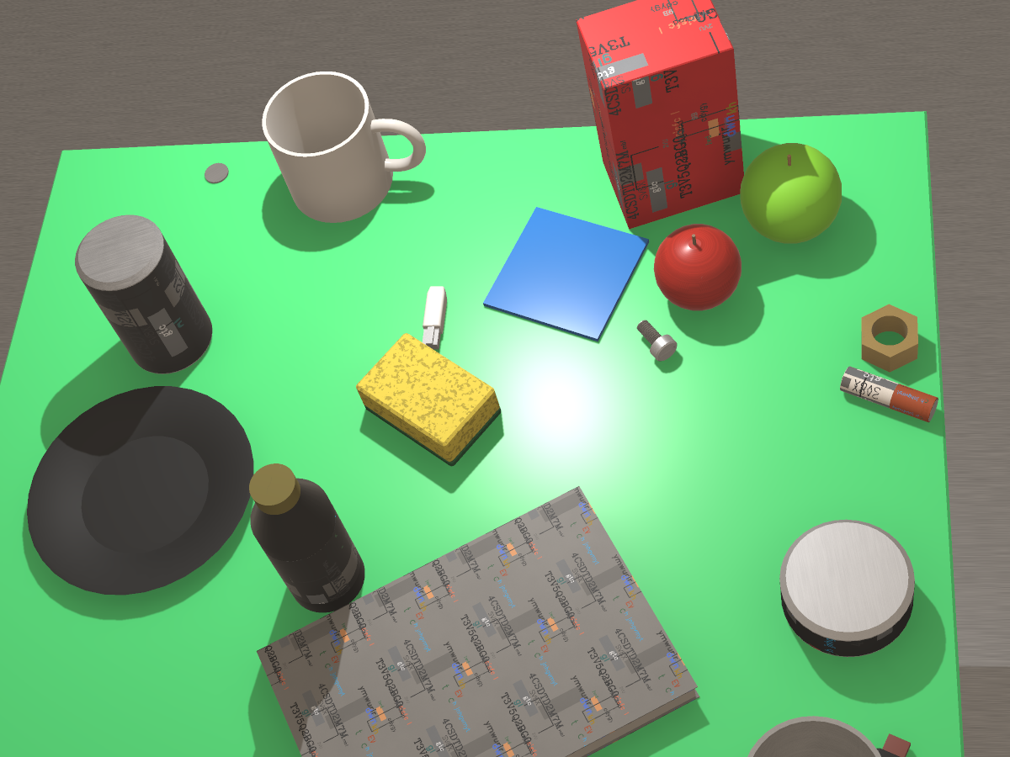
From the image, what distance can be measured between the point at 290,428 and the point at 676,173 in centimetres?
34.1

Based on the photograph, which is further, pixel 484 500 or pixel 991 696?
pixel 991 696

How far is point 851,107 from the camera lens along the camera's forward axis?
96.37 inches

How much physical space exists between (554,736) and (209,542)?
29.2cm

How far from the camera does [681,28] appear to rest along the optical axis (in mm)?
1205

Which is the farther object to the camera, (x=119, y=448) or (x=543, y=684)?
(x=119, y=448)

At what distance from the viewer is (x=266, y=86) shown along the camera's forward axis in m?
2.656

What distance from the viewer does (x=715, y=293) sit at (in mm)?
1240

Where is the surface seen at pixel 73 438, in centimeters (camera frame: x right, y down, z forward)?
(-32.1, 4.5, 129.4)

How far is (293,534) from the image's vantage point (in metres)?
1.111

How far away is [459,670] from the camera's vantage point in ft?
3.739

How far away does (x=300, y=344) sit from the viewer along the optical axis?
1.320 meters

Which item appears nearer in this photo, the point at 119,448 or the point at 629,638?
the point at 629,638

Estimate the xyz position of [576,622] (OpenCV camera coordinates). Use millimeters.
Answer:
(47, 161, 1143)

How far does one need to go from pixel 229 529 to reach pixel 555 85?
1.461m

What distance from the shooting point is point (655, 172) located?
1.277 m

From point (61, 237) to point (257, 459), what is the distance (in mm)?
289
